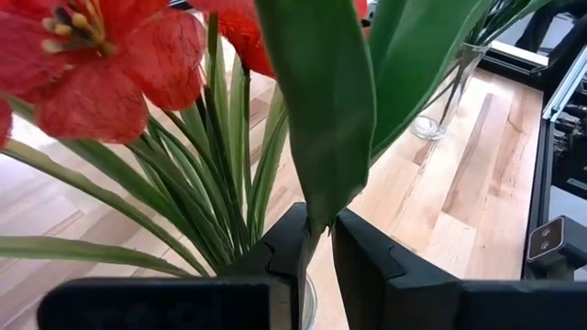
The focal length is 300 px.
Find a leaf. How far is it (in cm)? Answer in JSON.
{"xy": [315, 42], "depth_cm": 5.8}
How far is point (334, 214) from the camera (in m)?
0.09
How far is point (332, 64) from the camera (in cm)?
6.1
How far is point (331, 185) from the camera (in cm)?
8.3
